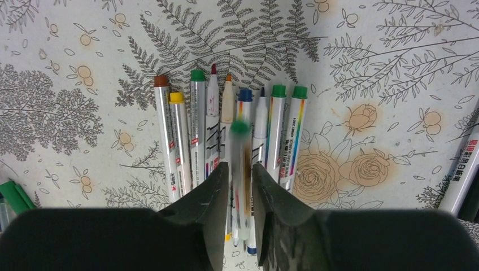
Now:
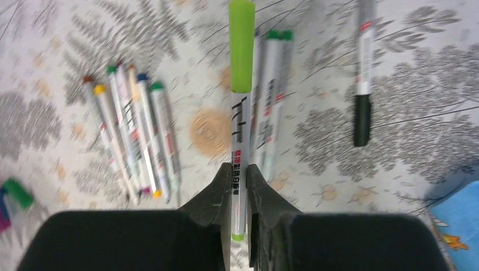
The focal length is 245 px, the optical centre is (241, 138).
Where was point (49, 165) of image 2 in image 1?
[71, 175]
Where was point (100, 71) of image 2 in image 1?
[181, 75]
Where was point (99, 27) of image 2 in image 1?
[191, 17]
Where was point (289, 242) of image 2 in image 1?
on the gripper
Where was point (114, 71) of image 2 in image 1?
[205, 80]
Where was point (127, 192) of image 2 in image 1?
hidden
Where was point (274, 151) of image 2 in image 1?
hidden
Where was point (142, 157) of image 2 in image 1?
hidden
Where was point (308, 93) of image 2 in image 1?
[450, 154]
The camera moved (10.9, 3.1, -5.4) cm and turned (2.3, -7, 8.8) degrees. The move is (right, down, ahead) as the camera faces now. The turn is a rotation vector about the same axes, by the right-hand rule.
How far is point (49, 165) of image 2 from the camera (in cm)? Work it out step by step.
Match in image 1: (71, 175)
Lens distortion: small
With the camera's turn undone = (71, 175) rotated by (-2.3, 7, -8.8) degrees = (118, 204)
Parallax in x = 118 - 49 = 69 px
Pixels from centre = 118 - 241 = -123 px
Depth = (focal length * move right - pixels from centre * move ahead) / parallax = (245 * 10.9 - (-123) * (-5.4)) / 69 = (2670.5 - 664.2) / 69 = 2006.3 / 69 = 29.1 cm
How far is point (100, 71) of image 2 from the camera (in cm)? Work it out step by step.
Match in image 1: (181, 75)
Lens distortion: small
With the camera's turn undone = (181, 75) rotated by (-2.3, 7, -8.8) degrees = (204, 94)
Parallax in x = 204 - 100 = 104 px
Pixels from centre = 204 - 241 = -37 px
Depth = (focal length * move right - pixels from centre * move ahead) / parallax = (245 * 10.9 - (-37) * (-5.4)) / 104 = (2670.5 - 199.8) / 104 = 2470.7 / 104 = 23.8 cm
